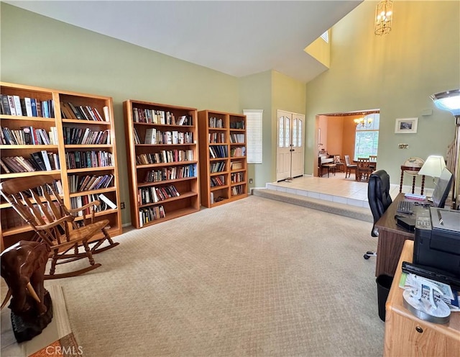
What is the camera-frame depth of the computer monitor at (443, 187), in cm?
181.9
